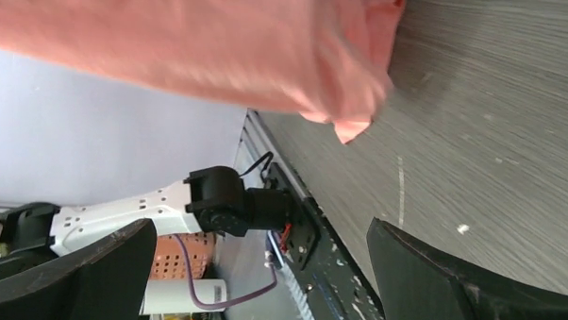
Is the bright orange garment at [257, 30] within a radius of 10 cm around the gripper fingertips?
No.
